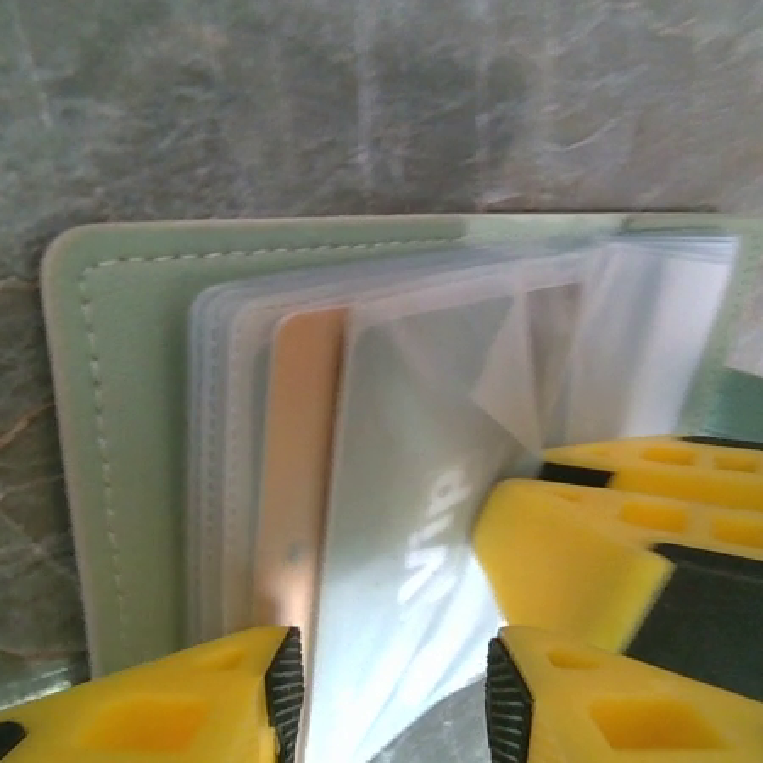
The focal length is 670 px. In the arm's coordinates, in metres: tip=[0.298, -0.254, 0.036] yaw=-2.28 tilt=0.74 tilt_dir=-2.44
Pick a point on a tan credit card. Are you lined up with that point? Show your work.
Tan credit card: at (306, 475)
Spot straight below the gripper: (325, 592)
Error right in the image ~ -0.001 m
Error up in the image ~ 0.023 m
Image right, in the arm's axes = (cos(yaw), sin(yaw)) = (cos(-2.28), sin(-2.28)) = (-0.651, -0.759)
Image up, in the arm's axes = (-sin(yaw), cos(yaw)) = (0.759, -0.651)
Move = error right * image right + error up * image up = -0.001 * (-0.651, -0.759) + 0.023 * (0.759, -0.651) = (0.018, -0.014) m
New position = tip + move = (0.298, -0.254) + (0.018, -0.014) = (0.316, -0.268) m
Distance to move = sqrt(0.018**2 + (-0.014)**2) = 0.023 m
Lined up (within 0.02 m)? 0.023 >= 0.02, so no
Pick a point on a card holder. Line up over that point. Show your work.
Card holder: at (122, 424)
Spot straight below the gripper: (325, 592)
Error right in the image ~ -0.021 m
Error up in the image ~ 0.036 m
Image right, in the arm's axes = (cos(yaw), sin(yaw)) = (cos(-2.28), sin(-2.28)) = (-0.651, -0.759)
Image up, in the arm's axes = (-sin(yaw), cos(yaw)) = (0.759, -0.651)
Move = error right * image right + error up * image up = -0.021 * (-0.651, -0.759) + 0.036 * (0.759, -0.651) = (0.041, -0.007) m
New position = tip + move = (0.298, -0.254) + (0.041, -0.007) = (0.339, -0.261) m
Distance to move = sqrt(0.041**2 + (-0.007)**2) = 0.042 m
Lined up already (within 0.02 m)? 0.042 >= 0.02, so no
